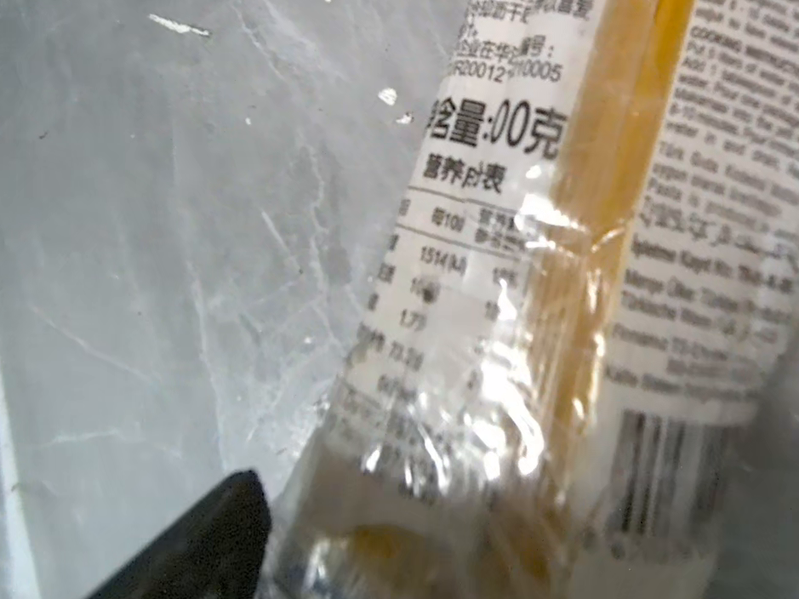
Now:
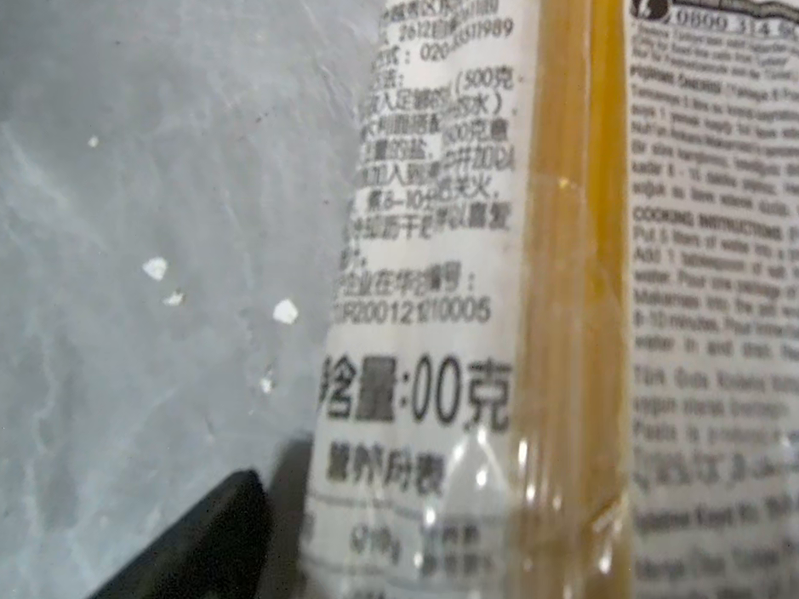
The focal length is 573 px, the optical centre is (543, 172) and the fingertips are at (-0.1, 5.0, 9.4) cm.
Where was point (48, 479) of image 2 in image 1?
[326, 249]
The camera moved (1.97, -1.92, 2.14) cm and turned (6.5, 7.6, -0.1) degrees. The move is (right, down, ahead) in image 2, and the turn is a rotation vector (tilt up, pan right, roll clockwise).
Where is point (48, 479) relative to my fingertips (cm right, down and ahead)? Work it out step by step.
In image 1: (326, 249)
Lens distortion: small
With the camera's turn undone = (326, 249) rotated by (-6.5, -7.6, 0.1) degrees = (227, 323)
Parallax in x = 227 − 48 = 179 px
Pixels from centre = 227 − 543 = -316 px
Depth = (focal length × move right − pixels from centre × move ahead) ÷ parallax = (573 × 1.97 − (-316) × 2.14) ÷ 179 = (1128.81 − (-676.24)) ÷ 179 = 1805.05 ÷ 179 = 10.1 cm
Right of the camera ≈ -8.8 cm
Down from the camera ≈ 5.1 cm
Offset = (right, down, depth) − fingertips = (-8.8, 5.1, 10.1) − (-0.1, 5.0, 9.4) = (-8.7, 0.1, 0.7) cm
Would closing now pinch that exact spot? no
